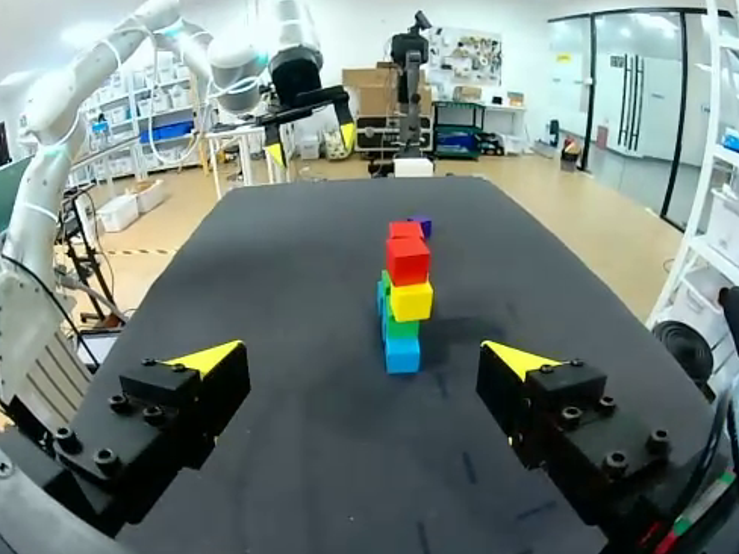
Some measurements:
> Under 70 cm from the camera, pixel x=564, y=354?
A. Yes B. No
A
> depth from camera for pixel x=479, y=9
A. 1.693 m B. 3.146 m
B
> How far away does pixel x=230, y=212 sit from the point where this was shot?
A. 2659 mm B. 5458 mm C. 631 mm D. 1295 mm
C
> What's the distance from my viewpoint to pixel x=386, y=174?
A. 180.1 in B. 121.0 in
B
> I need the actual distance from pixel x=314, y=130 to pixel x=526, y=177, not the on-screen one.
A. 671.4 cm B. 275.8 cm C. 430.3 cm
B
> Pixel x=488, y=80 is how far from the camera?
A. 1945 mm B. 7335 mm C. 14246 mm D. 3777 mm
D
